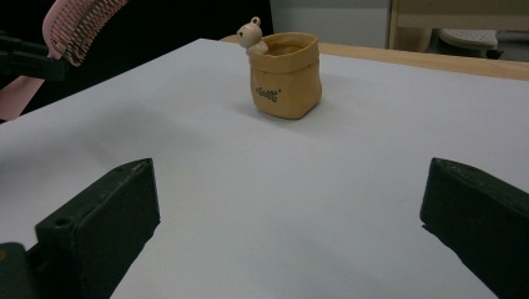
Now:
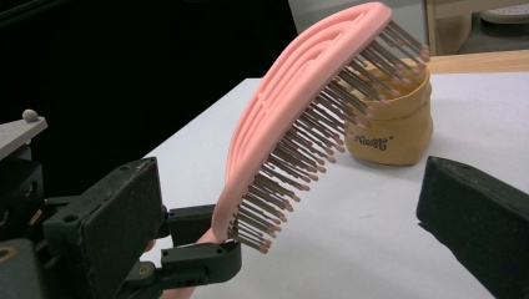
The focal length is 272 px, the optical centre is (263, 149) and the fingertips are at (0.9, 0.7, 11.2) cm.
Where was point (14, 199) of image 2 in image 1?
out of view
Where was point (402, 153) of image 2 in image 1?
[289, 107]
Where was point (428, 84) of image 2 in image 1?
[314, 48]
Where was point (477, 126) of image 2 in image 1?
[356, 98]
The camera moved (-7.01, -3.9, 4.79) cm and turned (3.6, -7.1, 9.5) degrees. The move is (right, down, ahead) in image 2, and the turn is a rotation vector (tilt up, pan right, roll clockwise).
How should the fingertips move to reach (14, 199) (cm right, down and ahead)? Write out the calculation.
In image 1: out of view, so can't triangulate
Estimated depth ≈ 12.0 cm
Right of the camera = (x - centre x) × depth / focal length = (14 - 263) × 12.0 / 272 = -11.0 cm
Down from the camera = (y - centre y) × depth / focal length = (199 - 149) × 12.0 / 272 = 2.2 cm
Offset = (right, down, depth) - fingertips = (-11.0, 2.2, 12.0) - (0.9, 0.7, 11.2) = (-11.9, 1.5, 0.8) cm
Would closing now pinch that exact spot? no
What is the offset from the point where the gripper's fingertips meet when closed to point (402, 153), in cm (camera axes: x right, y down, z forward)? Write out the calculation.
In image 1: (289, 107)
Lens distortion: small
Without the rotation = (289, 107) rotated by (-3.6, 7.1, -9.5) degrees = (317, 117)
Shift in x = 317 - 402 = -85 px
Pixels from centre = 317 - 263 = 54 px
Depth = (focal length × move right - pixels from centre × move ahead) / shift = (272 × (-7.01) - 54 × 4.79) / (-85) = (-1906.72 - 258.66) / (-85) = -2165.38 / (-85) = 25.5 cm
Right of the camera = (x - centre x) × depth / focal length = (402 - 263) × 25.5 / 272 = 13.0 cm
Down from the camera = (y - centre y) × depth / focal length = (153 - 149) × 25.5 / 272 = 0.4 cm
Offset = (right, down, depth) - fingertips = (13.0, 0.4, 25.5) - (0.9, 0.7, 11.2) = (12.1, -0.3, 14.3) cm
Would closing now pinch that exact spot? no
